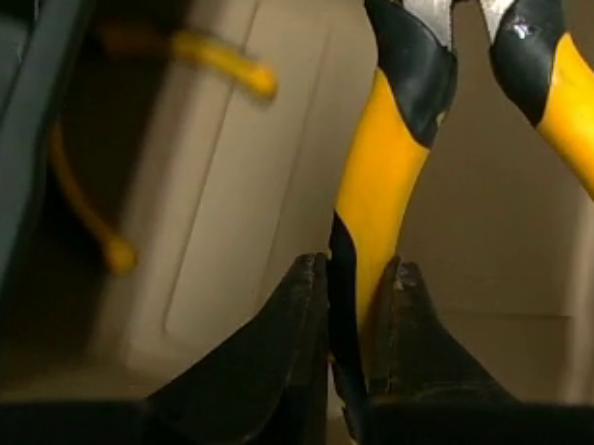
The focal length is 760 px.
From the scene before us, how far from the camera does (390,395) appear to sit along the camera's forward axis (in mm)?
82

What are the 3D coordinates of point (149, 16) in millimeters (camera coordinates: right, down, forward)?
(-64, -90, 336)

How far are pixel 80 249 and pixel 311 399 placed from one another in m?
0.251

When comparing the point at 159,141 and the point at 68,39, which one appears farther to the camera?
the point at 159,141

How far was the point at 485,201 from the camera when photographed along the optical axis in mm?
260

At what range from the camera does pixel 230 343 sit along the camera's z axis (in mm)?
102

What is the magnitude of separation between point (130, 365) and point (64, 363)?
2.7cm

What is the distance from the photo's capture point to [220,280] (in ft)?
1.107

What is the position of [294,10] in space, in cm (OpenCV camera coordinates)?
(-0.1, -10.0, 35.6)

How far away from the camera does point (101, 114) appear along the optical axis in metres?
0.329

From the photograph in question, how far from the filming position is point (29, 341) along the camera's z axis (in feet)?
1.000

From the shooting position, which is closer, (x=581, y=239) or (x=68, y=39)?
(x=68, y=39)

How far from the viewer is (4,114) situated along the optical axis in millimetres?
161

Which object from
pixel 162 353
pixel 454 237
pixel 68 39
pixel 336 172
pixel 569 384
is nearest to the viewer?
pixel 68 39

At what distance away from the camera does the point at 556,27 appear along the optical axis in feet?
0.414

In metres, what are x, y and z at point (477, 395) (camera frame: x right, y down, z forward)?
(0.019, 0.019, 0.080)

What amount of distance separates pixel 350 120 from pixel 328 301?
0.245 m

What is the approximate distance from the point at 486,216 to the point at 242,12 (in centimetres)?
16.0

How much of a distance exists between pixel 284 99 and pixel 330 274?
22.8 centimetres

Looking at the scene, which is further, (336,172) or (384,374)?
(336,172)

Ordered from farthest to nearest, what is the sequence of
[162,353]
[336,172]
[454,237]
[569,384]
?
[336,172] > [162,353] > [454,237] > [569,384]

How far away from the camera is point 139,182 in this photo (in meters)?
0.331

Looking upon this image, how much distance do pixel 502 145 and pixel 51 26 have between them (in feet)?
0.510
